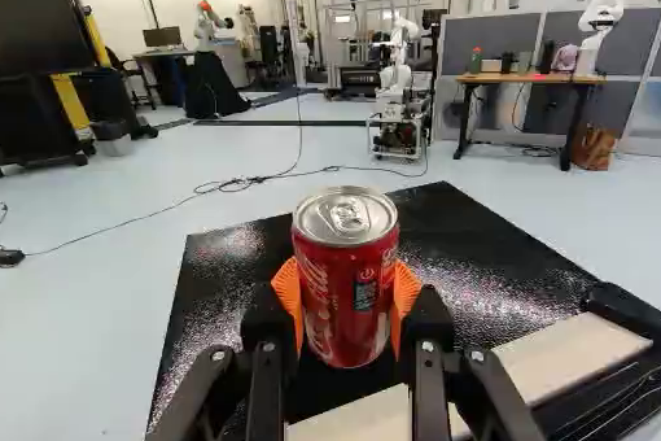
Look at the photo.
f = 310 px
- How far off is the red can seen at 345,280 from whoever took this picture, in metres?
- around 0.163 metres
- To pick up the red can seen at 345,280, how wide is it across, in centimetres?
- around 5.1 centimetres
